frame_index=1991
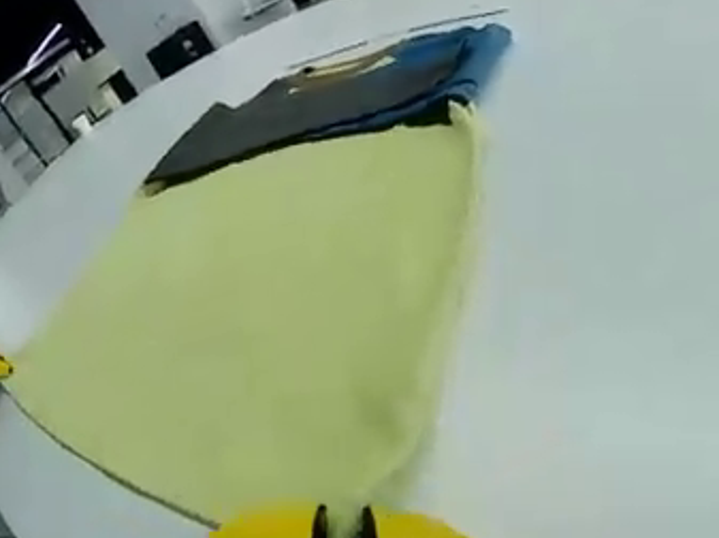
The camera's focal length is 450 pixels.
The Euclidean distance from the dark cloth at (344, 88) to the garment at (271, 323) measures 25.3 cm.
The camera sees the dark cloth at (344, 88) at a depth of 36.6 cm.
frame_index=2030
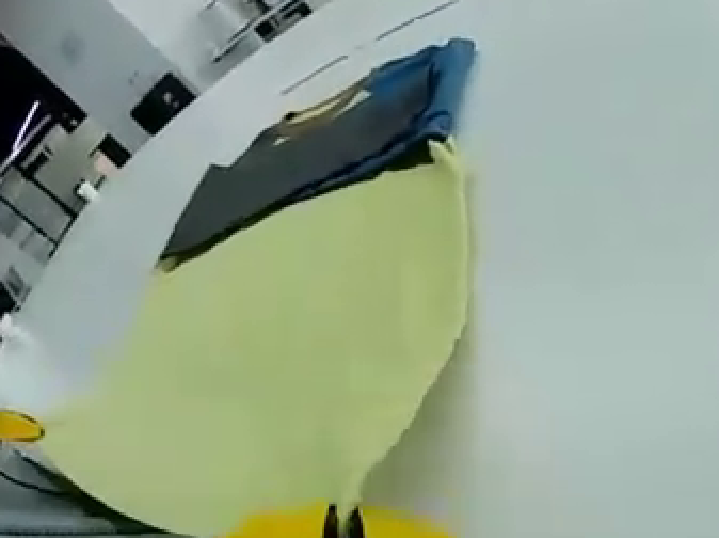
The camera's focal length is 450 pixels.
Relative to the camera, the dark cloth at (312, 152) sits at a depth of 36.4 cm.
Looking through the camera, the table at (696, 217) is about 14.0 cm away.
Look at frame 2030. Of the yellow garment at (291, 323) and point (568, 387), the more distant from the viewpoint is the yellow garment at (291, 323).
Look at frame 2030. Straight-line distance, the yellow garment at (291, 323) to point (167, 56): 285.6 cm.
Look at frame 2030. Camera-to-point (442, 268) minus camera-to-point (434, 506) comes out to 5.9 cm.
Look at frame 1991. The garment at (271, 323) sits 18.9 cm from the camera.
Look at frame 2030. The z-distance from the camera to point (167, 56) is 243.7 cm.
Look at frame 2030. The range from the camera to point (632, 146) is 18.1 cm.
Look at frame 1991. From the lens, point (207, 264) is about 25.1 cm away.
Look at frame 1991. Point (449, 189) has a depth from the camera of 20.7 cm.
